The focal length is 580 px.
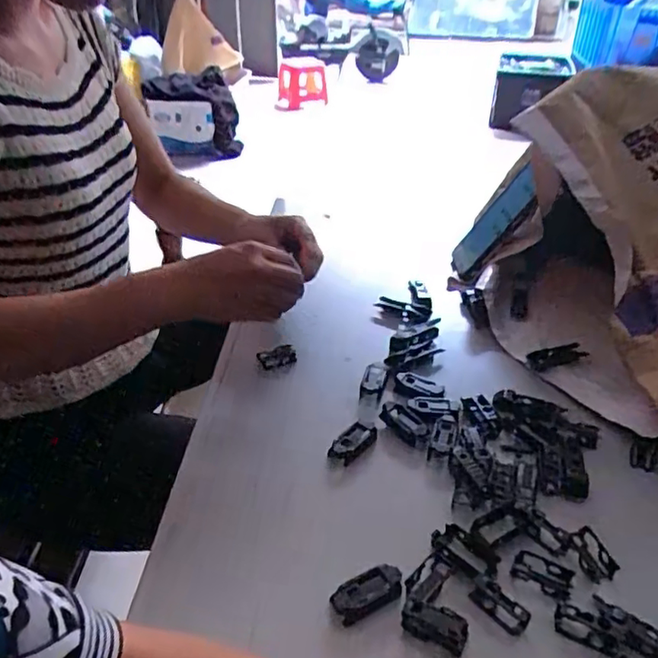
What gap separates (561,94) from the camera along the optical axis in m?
0.632

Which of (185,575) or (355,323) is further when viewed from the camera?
(355,323)

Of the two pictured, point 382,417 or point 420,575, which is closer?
point 420,575

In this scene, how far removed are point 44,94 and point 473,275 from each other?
51.5cm

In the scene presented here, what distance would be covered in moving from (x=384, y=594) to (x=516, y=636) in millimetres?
88

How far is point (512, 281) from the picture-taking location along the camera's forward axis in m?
0.733

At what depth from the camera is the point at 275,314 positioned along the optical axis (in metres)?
0.577

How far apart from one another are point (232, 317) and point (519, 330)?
32.6 centimetres

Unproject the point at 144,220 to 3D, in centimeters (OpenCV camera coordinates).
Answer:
(-34.8, -20.4, 108.5)

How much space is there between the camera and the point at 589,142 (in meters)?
0.631

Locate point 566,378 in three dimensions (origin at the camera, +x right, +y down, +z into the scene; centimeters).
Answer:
(24.1, 5.1, 58.5)

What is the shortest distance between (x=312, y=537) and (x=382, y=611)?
10.4 centimetres

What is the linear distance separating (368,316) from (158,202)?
334 mm

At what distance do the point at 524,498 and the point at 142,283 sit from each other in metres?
0.372

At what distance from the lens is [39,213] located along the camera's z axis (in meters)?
0.537

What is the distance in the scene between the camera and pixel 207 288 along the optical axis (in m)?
0.529

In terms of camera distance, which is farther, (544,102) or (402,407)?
(544,102)

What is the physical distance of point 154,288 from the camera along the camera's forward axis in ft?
1.711

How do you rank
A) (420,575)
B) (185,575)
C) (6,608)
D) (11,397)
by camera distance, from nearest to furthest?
(6,608) → (420,575) → (185,575) → (11,397)

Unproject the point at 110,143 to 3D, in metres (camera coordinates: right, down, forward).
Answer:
(-0.238, -0.203, 0.629)

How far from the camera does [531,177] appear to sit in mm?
715

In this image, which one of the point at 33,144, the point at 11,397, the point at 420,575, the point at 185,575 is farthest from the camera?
the point at 11,397

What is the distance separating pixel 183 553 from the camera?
491mm
